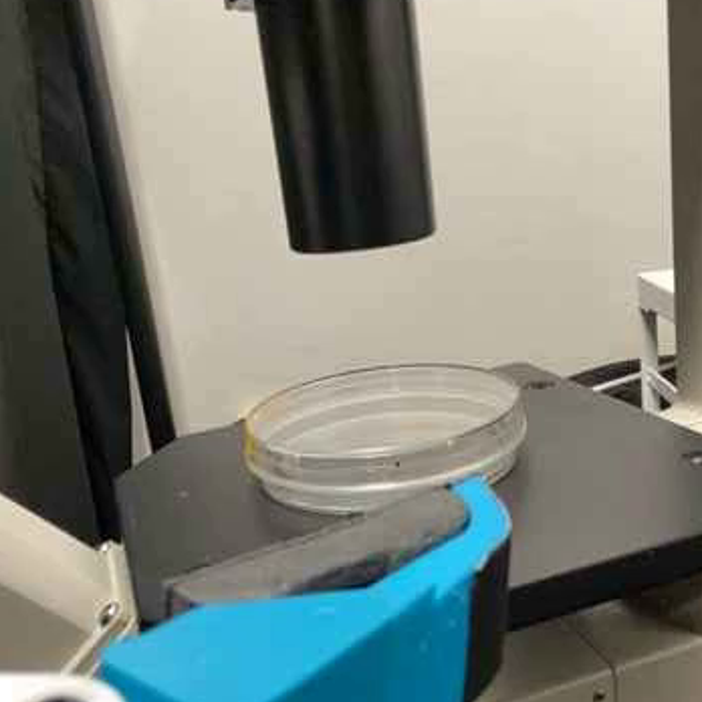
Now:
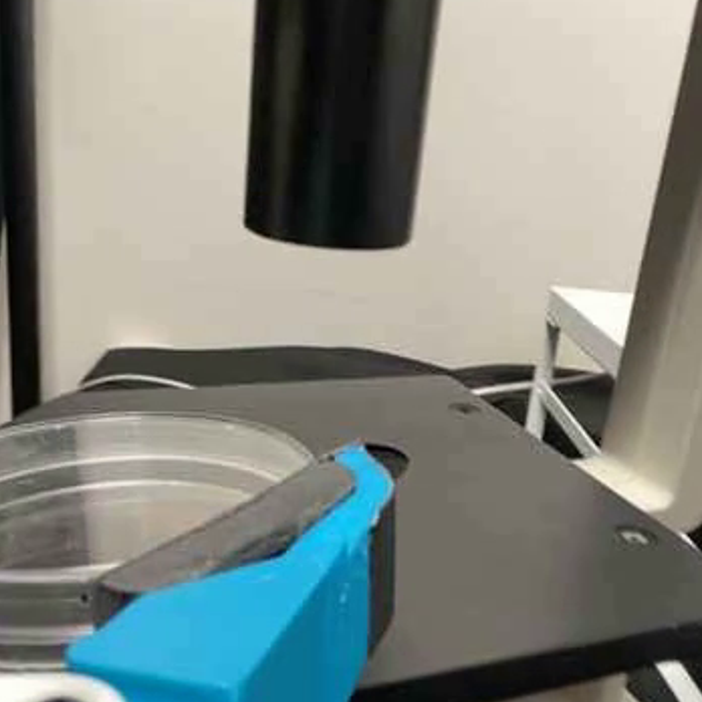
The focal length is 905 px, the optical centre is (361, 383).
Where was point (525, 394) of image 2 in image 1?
[636, 384]
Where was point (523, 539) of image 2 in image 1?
[596, 478]
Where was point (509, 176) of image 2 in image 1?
[583, 180]
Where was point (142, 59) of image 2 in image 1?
[219, 152]
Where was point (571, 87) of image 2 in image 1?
[627, 81]
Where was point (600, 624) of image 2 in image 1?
[667, 531]
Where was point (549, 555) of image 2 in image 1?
[621, 487]
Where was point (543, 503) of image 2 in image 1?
[616, 447]
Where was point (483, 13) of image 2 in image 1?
[524, 33]
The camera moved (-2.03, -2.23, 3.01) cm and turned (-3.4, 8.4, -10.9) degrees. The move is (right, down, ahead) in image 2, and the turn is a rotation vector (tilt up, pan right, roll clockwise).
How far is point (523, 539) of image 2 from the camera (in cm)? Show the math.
In image 1: (596, 478)
Lens distortion: small
Corrected for the turn = (596, 478) rotated by (3.4, -8.4, 10.9) degrees = (442, 451)
Parallax in y = 451 − 539 = -88 px
Pixels from centre = 451 − 383 = 68 px
Depth = (focal length × move down − pixels from centre × move ahead) ÷ parallax = (905 × (-2.23) − 68 × 3.01) ÷ (-88) = (-2018.15 − 204.68) ÷ (-88) = -2222.83 ÷ (-88) = 25.3 cm
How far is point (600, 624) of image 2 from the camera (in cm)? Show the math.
In image 1: (667, 531)
Lens distortion: small
Corrected for the turn = (667, 531) rotated by (3.4, -8.4, 10.9) degrees = (497, 513)
Parallax in y = 513 − 624 = -111 px
Pixels from centre = 513 − 383 = 130 px
Depth = (focal length × move down − pixels from centre × move ahead) ÷ parallax = (905 × (-2.23) − 130 × 3.01) ÷ (-111) = (-2018.15 − 391.3) ÷ (-111) = -2409.45 ÷ (-111) = 21.7 cm
